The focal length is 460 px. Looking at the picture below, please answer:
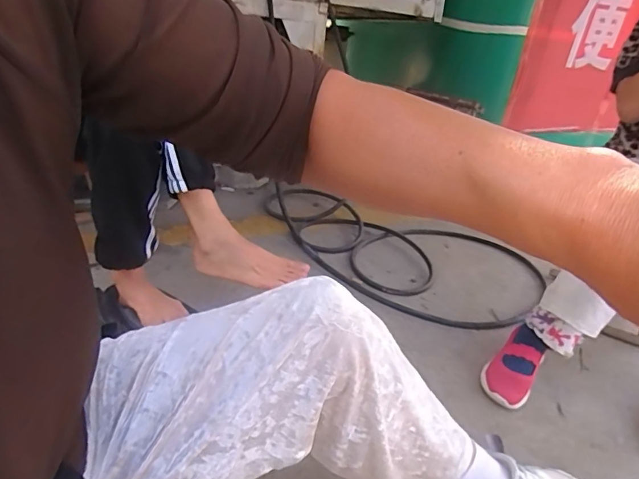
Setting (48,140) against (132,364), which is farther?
(132,364)

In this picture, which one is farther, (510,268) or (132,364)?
(510,268)

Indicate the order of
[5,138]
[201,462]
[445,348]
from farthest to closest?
[445,348] > [201,462] > [5,138]

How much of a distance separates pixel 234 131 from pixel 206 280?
2.931ft

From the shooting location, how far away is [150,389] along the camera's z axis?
1.489 feet

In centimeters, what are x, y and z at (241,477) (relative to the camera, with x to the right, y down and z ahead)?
(-9.0, 27.2, 52.1)

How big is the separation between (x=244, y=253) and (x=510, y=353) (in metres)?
0.592

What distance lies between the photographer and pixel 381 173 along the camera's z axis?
28.0 centimetres

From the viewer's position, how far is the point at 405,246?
4.590 ft

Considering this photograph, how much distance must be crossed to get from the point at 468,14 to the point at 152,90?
1.759 metres

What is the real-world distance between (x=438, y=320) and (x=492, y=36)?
115.8 centimetres

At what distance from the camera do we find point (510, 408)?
885mm

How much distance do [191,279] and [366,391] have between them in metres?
0.726

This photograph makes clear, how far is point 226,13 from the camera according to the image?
26.8 centimetres

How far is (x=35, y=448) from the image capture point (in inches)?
9.66

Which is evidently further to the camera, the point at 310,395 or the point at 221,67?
the point at 310,395

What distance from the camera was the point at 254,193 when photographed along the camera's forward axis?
1.618 meters

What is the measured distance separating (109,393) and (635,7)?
6.837ft

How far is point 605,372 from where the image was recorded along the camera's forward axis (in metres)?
1.042

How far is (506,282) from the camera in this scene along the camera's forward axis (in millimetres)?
1303

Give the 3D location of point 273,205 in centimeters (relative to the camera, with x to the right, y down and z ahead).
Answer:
(-15.7, -11.6, 156.4)

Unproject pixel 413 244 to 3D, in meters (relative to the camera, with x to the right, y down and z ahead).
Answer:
(0.290, 0.017, 1.402)

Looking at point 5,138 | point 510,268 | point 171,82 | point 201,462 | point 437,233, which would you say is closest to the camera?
point 5,138
